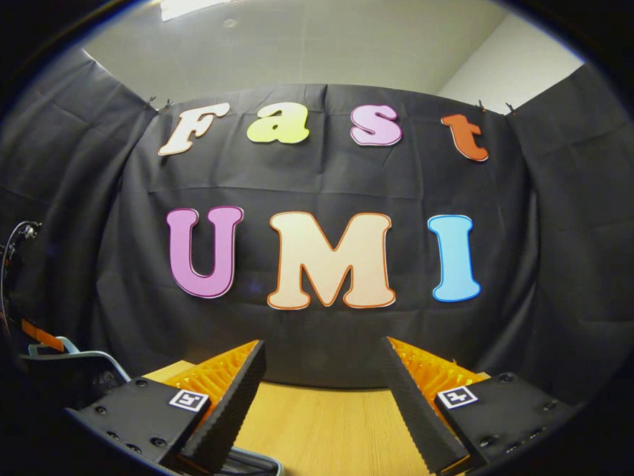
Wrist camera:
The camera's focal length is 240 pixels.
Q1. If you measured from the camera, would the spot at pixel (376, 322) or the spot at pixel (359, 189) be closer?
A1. spot at pixel (376, 322)

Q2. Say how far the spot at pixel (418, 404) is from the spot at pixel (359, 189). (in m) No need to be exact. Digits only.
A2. 0.71

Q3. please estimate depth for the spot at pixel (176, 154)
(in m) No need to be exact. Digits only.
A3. 0.74

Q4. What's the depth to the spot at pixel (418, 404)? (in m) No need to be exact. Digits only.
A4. 0.07

